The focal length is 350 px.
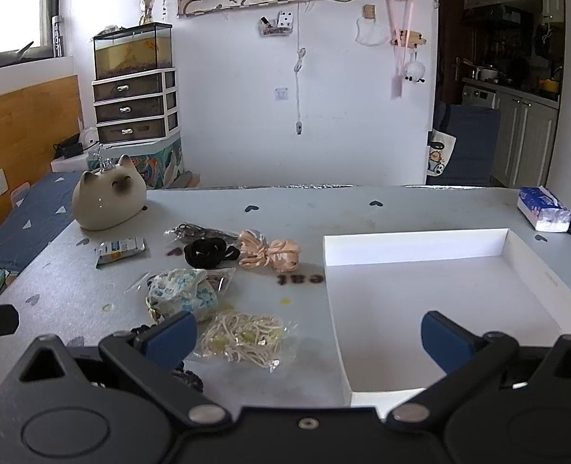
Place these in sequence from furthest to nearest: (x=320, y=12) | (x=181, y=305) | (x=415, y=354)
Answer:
(x=320, y=12)
(x=181, y=305)
(x=415, y=354)

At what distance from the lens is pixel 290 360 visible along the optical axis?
368mm

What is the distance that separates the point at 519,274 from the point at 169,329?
532mm

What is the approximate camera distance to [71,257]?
1.859 ft

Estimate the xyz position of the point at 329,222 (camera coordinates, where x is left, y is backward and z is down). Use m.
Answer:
(-0.083, -0.647, -0.018)

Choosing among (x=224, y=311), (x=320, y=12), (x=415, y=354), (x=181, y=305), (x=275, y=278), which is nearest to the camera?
(x=415, y=354)

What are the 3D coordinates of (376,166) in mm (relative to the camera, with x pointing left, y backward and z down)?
(-427, -1576, -309)

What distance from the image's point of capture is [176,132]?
1.457 metres

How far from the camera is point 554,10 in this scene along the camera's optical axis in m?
1.405

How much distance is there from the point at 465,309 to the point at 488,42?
12.513 ft

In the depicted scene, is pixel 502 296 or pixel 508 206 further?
pixel 508 206

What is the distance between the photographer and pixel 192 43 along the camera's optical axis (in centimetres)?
133.3

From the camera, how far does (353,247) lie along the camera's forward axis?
512 mm

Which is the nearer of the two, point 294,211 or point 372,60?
point 294,211

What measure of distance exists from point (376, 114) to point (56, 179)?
1363 millimetres

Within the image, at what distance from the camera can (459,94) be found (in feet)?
10.355

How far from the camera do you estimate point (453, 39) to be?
2.955 metres

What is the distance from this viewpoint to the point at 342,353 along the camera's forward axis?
369 millimetres

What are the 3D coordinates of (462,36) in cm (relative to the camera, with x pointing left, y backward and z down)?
(-185.2, -292.9, -210.8)

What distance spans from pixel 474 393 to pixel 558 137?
2.439 m

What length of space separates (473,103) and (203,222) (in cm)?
316.5

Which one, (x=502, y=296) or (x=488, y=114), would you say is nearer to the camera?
(x=502, y=296)

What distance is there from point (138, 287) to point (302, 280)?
248 mm
